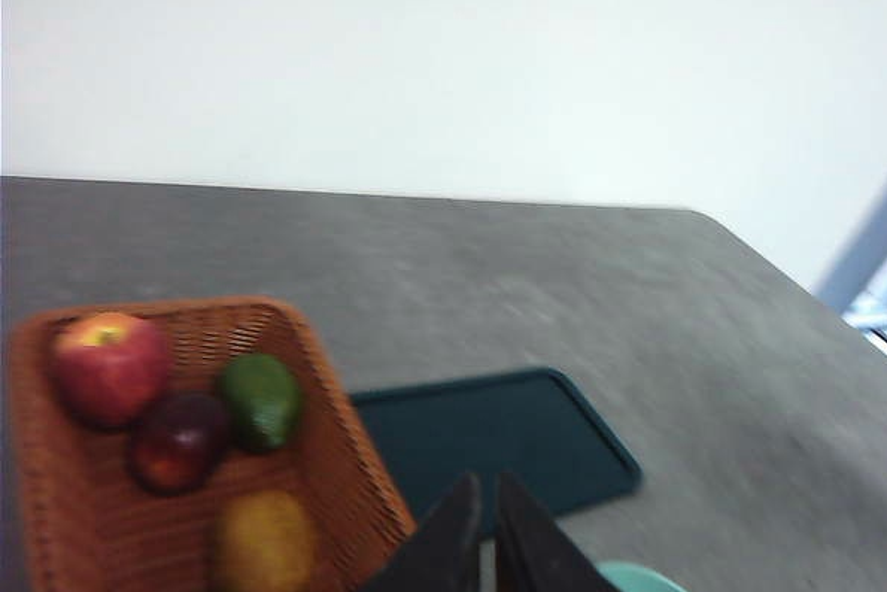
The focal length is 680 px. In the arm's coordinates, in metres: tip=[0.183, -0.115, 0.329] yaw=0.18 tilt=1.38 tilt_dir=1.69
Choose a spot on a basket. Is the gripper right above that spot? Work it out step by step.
Basket: pixel (343, 463)
Spot straight below the gripper: below the image
Offset right in the image: about -0.030 m
Offset up in the image: about 0.252 m
Image right, in the arm's axes = (cos(yaw), sin(yaw)) = (cos(0.18), sin(0.18)) = (0.984, 0.179)
Image up, in the arm's axes = (-sin(yaw), cos(yaw)) = (-0.179, 0.984)
Move = offset right * image right + offset up * image up = -0.030 * (0.984, 0.179) + 0.252 * (-0.179, 0.984) = (-0.075, 0.243) m
Target = tip + move = (0.183, -0.115) + (-0.075, 0.243) = (0.108, 0.128) m
Distance to move = sqrt((-0.075)^2 + 0.243^2) = 0.254 m
Lined up (within 0.02 m)? 0.254 >= 0.02, so no
